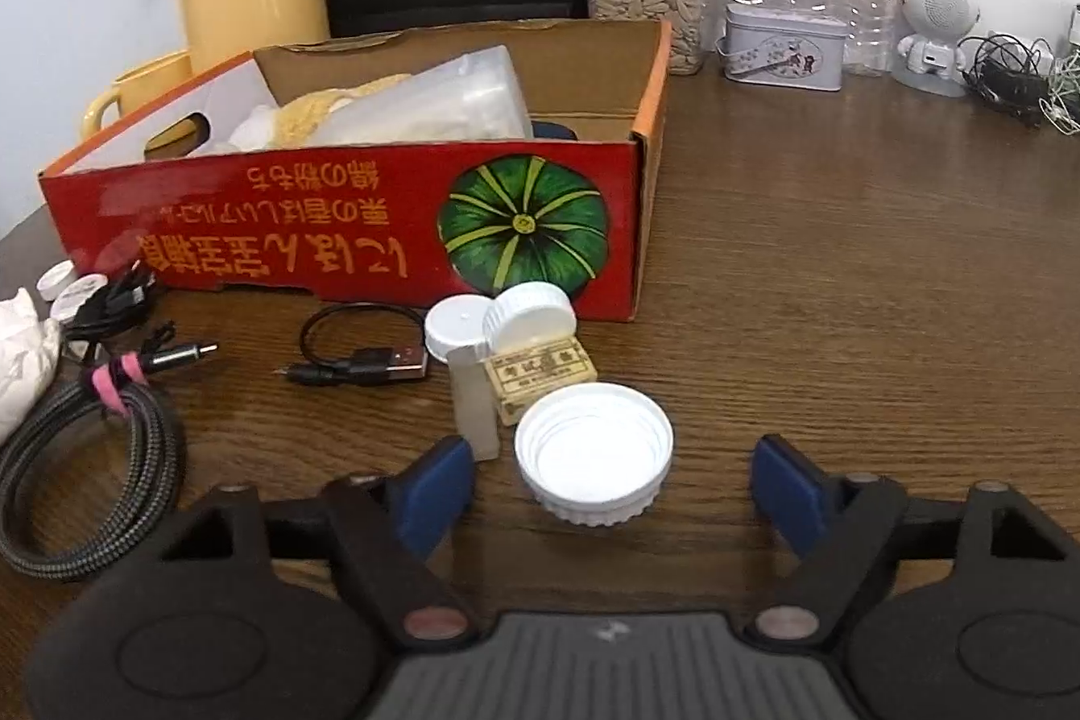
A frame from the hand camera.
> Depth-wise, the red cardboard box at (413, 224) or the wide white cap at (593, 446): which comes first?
The wide white cap.
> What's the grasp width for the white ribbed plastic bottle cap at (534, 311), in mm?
About 19mm.
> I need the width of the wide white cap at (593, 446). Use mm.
About 38mm.
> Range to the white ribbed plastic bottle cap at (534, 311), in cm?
About 18.3cm.
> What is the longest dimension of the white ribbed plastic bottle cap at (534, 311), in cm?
About 2.7cm.
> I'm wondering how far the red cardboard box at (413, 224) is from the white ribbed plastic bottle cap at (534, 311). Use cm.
About 5.5cm.
